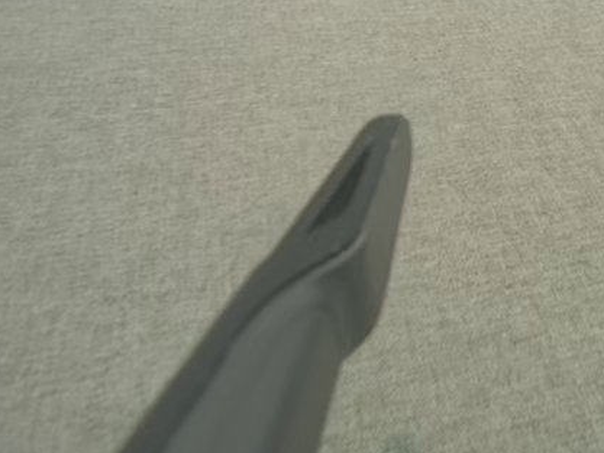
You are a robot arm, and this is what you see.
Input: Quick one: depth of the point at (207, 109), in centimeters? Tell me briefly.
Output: The estimated depth of the point at (207, 109) from the camera is 23.5 centimeters.
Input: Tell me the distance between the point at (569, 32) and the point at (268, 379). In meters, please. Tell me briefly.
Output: The point at (569, 32) and the point at (268, 379) sit about 0.230 meters from each other.
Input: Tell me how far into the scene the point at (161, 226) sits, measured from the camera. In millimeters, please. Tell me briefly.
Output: From where the picture was taken, the point at (161, 226) is about 202 millimeters away.
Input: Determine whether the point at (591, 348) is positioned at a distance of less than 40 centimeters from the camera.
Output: Yes.
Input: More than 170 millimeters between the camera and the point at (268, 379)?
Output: No.
